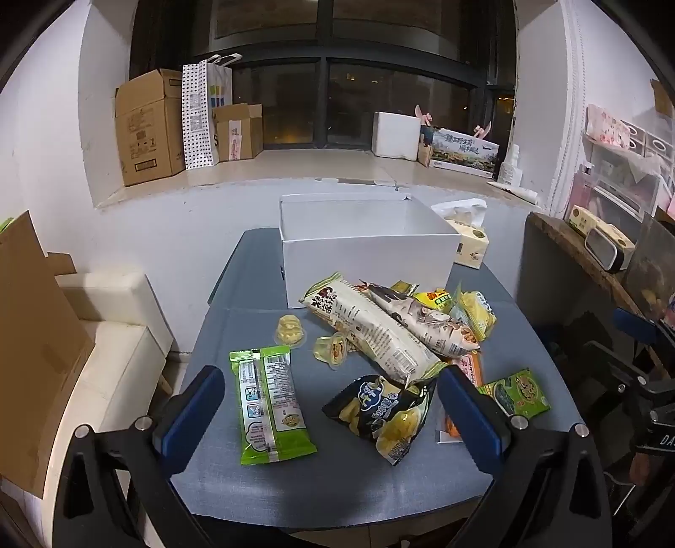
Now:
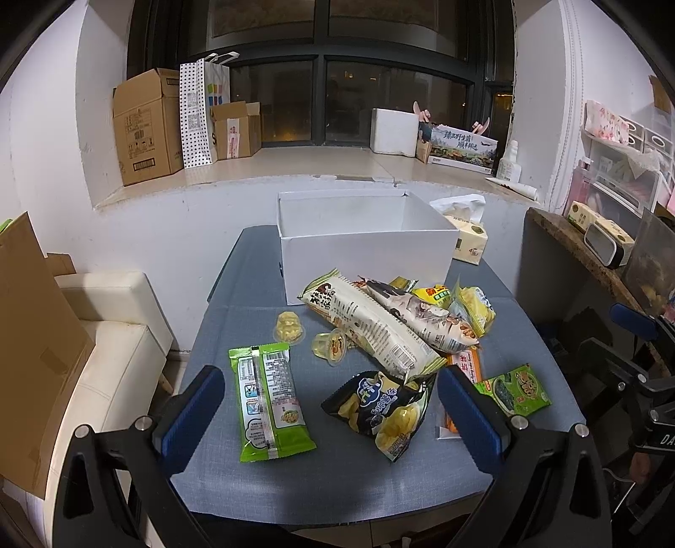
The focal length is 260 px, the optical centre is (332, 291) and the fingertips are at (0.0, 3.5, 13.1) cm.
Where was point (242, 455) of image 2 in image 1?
[242, 458]
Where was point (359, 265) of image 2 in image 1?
[361, 269]
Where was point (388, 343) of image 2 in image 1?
[389, 347]
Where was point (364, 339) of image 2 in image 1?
[365, 343]
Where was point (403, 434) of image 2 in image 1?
[403, 438]
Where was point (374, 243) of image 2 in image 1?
[377, 247]
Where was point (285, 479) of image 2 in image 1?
[286, 482]
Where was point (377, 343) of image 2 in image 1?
[378, 347]
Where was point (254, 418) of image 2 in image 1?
[254, 421]
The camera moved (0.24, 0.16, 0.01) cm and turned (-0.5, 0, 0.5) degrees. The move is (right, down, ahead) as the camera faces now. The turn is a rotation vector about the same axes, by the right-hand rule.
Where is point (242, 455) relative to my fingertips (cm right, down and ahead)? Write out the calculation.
In image 1: (242, 458)
Lens distortion: too large to triangulate
Depth by eye ≈ 21.6 cm
Right of the camera ≈ -9.3 cm
Down from the camera ≈ 16.8 cm
From the fingertips = (right, down, depth) − fingertips = (-9.3, 16.8, 21.6) − (0.0, 3.5, 13.1) = (-9.3, 13.3, 8.5) cm
Between the fingers? no
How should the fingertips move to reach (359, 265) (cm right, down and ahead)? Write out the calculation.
In image 1: (361, 269)
Lens distortion: small
Without the rotation = (361, 269) rotated by (0.5, 0, -0.5) degrees = (361, 266)
Parallax in x = 361 − 359 = 2 px, too small to triangulate
Depth by eye ≈ 38.4 cm
Right of the camera = (x − centre x) × depth ÷ focal length = (359 − 332) × 38.4 ÷ 260 = 4.0 cm
Down from the camera = (y − centre y) × depth ÷ focal length = (265 − 291) × 38.4 ÷ 260 = -3.8 cm
From the fingertips = (right, down, depth) − fingertips = (4.0, -3.8, 38.4) − (0.0, 3.5, 13.1) = (4.0, -7.3, 25.3) cm
Between the fingers? no
